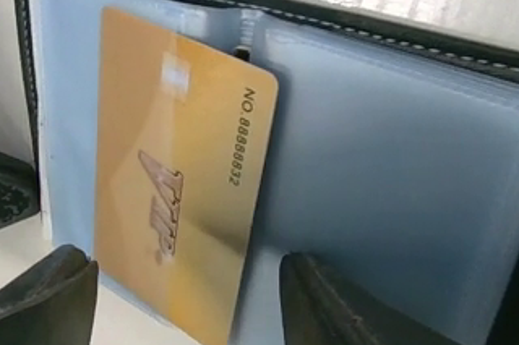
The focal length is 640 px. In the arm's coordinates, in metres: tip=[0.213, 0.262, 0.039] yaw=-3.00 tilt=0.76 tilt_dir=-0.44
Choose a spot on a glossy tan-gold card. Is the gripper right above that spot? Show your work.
Glossy tan-gold card: at (179, 193)
Going straight down, the gripper lands at: (220, 235)
Gap right in the picture ~ -0.013 m
Gap up in the picture ~ 0.007 m
Picture right, in the arm's axes = (cos(yaw), sin(yaw)) = (cos(-3.00), sin(-3.00)) = (-0.990, -0.141)
Picture up, in the arm's axes = (-sin(yaw), cos(yaw)) = (0.141, -0.990)
Move = gap right * picture right + gap up * picture up = -0.013 * (-0.990, -0.141) + 0.007 * (0.141, -0.990) = (0.014, -0.005) m
New position = tip + move = (0.213, 0.262) + (0.014, -0.005) = (0.227, 0.257) m
Distance to move = sqrt(0.014**2 + (-0.005)**2) = 0.015 m
Lined up (within 0.02 m)? 0.015 < 0.02, so yes
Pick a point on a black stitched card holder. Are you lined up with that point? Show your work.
Black stitched card holder: at (396, 177)
Going straight down, the gripper lands at: (220, 235)
Gap right in the picture ~ 0.040 m
Gap up in the picture ~ 0.028 m
Picture right, in the arm's axes = (cos(yaw), sin(yaw)) = (cos(-3.00), sin(-3.00)) = (-0.990, -0.141)
Picture up, in the arm's axes = (-sin(yaw), cos(yaw)) = (0.141, -0.990)
Move = gap right * picture right + gap up * picture up = 0.040 * (-0.990, -0.141) + 0.028 * (0.141, -0.990) = (-0.036, -0.033) m
New position = tip + move = (0.213, 0.262) + (-0.036, -0.033) = (0.177, 0.229) m
Distance to move = sqrt((-0.036)**2 + (-0.033)**2) = 0.049 m
Lined up (within 0.02 m)? 0.049 >= 0.02, so no
